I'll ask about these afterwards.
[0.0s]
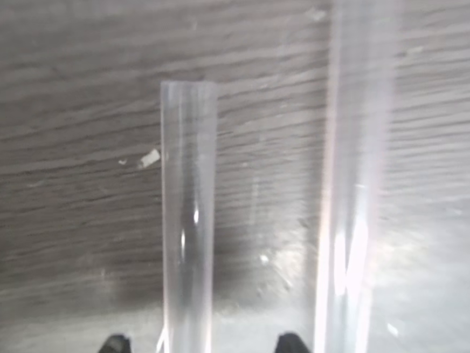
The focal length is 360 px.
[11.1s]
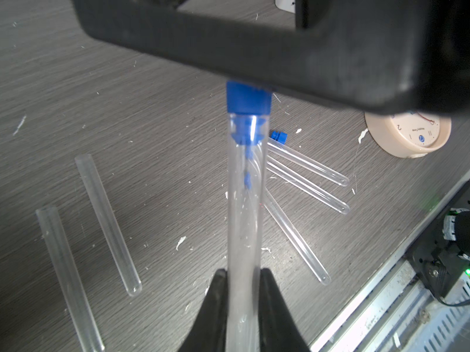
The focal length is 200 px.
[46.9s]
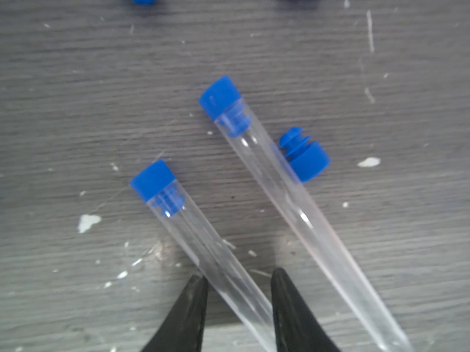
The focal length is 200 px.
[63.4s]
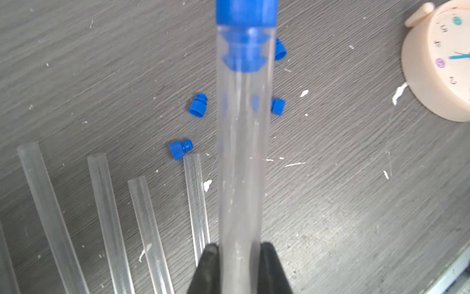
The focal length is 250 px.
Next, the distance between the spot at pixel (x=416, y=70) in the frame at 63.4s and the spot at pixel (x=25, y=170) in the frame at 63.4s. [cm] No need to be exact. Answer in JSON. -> {"answer_cm": 40}
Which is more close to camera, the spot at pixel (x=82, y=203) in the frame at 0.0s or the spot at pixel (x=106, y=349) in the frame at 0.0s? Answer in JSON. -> {"answer": "spot at pixel (x=106, y=349) in the frame at 0.0s"}
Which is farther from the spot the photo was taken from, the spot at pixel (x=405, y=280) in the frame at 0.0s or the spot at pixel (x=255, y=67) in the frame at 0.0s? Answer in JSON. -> {"answer": "spot at pixel (x=405, y=280) in the frame at 0.0s"}
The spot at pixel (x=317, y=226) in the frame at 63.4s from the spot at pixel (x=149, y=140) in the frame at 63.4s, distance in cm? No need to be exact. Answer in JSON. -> {"answer_cm": 18}
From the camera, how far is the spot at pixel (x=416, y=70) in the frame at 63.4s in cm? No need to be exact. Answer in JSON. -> {"answer_cm": 27}
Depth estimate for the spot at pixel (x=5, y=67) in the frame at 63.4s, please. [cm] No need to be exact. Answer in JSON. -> {"answer_cm": 24}
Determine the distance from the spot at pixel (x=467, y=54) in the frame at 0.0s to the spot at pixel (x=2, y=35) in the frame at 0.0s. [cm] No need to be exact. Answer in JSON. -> {"answer_cm": 13}
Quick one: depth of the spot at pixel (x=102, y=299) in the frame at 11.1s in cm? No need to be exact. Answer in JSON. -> {"answer_cm": 20}
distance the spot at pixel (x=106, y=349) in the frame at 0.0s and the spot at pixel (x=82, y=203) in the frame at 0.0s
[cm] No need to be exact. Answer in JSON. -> {"answer_cm": 4}
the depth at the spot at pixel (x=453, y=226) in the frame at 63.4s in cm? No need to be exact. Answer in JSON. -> {"answer_cm": 26}
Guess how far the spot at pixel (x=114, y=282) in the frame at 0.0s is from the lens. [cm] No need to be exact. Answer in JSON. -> {"answer_cm": 11}
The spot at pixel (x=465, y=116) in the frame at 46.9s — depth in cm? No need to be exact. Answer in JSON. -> {"answer_cm": 10}
